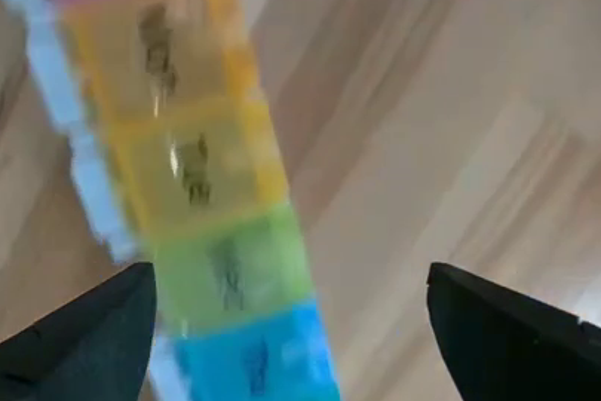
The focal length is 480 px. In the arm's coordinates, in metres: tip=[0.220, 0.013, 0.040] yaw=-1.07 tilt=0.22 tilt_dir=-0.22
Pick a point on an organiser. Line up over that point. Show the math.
Organiser: at (201, 213)
Where the gripper would land: (262, 216)
Error right in the picture ≈ -0.022 m
Error up in the picture ≈ 0.010 m
Picture right, in the arm's axes = (cos(yaw), sin(yaw)) = (cos(-1.07), sin(-1.07)) = (0.480, -0.877)
Picture up, in the arm's axes = (-sin(yaw), cos(yaw)) = (0.877, 0.480)
Move = error right × picture right + error up × picture up = -0.022 × (0.480, -0.877) + 0.010 × (0.877, 0.480) = (-0.002, 0.024) m
Goal = tip + move = (0.220, 0.013) + (-0.002, 0.024) = (0.218, 0.037) m
Length of the move = √((-0.002)² + 0.024²) = 0.024 m
Lined up already (within 0.02 m)? 0.024 ≥ 0.02, so no
